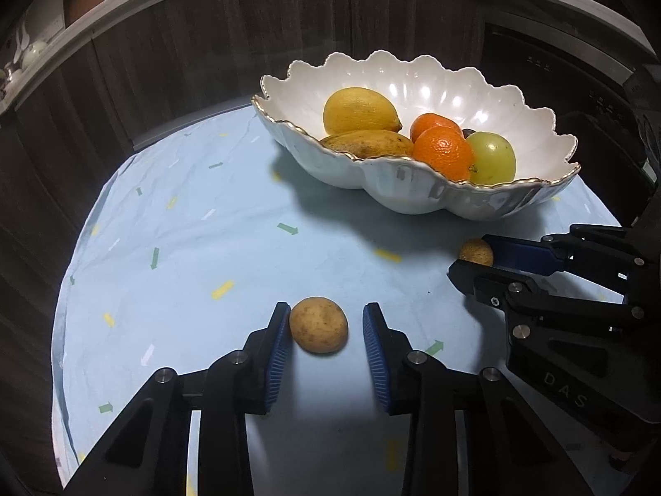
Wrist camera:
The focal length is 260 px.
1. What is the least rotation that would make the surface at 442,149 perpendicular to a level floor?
59 degrees.
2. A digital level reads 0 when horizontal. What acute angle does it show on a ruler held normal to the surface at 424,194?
23 degrees.
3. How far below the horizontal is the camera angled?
52 degrees.
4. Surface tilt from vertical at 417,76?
41 degrees.
